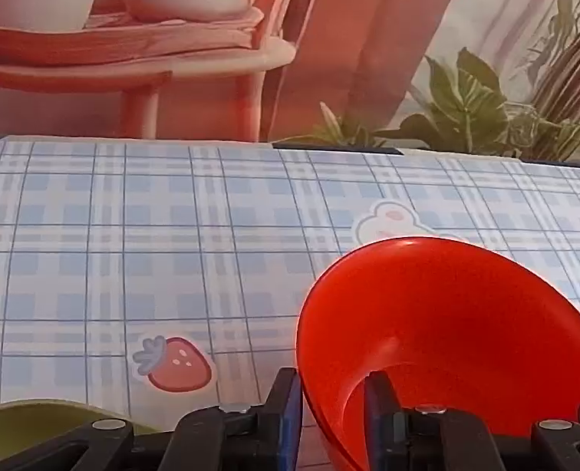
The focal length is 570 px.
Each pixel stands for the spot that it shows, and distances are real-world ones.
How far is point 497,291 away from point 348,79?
33.2 centimetres

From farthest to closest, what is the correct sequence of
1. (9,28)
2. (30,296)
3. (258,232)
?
1. (9,28)
2. (258,232)
3. (30,296)

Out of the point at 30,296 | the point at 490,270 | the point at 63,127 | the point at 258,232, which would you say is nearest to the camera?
the point at 490,270

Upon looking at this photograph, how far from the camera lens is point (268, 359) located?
0.757 ft

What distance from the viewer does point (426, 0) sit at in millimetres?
423

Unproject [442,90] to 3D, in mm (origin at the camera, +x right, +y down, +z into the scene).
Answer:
(138, -133, 499)

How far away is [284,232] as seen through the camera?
27.7 centimetres

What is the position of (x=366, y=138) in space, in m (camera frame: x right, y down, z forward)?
(0.072, -0.093, 0.539)

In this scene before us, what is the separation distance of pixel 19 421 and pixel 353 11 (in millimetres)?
385

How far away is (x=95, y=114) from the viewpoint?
43.4 cm

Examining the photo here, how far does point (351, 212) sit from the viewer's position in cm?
29.7

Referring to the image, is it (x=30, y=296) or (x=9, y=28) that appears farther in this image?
(x=9, y=28)

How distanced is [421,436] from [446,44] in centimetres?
43.3

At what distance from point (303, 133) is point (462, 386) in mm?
363

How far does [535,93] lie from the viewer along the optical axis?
1.706ft

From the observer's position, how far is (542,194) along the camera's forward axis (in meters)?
0.350

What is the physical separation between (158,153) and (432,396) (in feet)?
0.615

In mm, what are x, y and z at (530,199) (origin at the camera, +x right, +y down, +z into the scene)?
(152, -23, 341)

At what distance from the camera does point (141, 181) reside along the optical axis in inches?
10.95

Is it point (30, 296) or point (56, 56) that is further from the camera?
point (56, 56)

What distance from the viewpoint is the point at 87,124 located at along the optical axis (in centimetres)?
44.0

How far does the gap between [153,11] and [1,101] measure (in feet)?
0.469

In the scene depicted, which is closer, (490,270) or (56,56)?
(490,270)
